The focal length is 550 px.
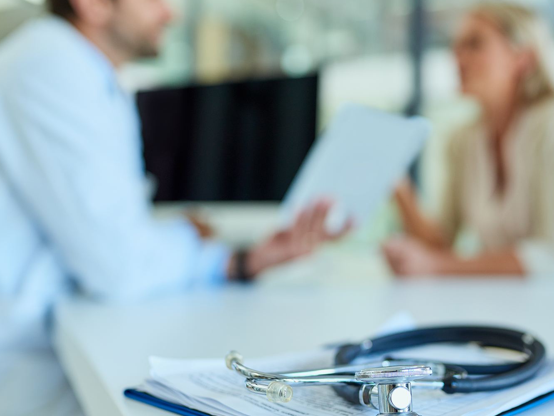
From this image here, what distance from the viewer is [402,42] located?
2.62m

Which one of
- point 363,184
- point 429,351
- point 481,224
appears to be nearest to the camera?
point 429,351

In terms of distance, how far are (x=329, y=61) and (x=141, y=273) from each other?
80.6 inches

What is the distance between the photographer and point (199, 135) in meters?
1.69

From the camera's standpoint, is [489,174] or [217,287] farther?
[489,174]

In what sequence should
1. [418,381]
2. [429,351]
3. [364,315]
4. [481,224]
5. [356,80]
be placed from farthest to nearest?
[356,80], [481,224], [364,315], [429,351], [418,381]

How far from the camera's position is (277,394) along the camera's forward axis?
34cm

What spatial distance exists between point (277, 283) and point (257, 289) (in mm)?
136

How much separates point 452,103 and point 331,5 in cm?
79

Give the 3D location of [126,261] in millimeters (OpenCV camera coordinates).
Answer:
(-248, 88, 935)

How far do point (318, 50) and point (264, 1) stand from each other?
443 mm

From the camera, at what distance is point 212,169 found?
5.43 feet

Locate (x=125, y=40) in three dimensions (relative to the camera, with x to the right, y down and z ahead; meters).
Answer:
(-0.34, -0.38, 1.27)

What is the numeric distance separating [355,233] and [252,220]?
776 mm

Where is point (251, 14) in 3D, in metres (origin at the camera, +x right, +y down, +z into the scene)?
(-0.14, -1.04, 2.97)

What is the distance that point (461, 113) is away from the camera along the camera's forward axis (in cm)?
260

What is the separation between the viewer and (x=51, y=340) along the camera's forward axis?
0.90 metres

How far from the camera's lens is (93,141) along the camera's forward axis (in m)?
0.94

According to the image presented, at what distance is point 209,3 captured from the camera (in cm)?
305

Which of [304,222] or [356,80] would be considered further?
[356,80]

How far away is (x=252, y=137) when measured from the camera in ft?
5.13

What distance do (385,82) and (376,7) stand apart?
39 centimetres
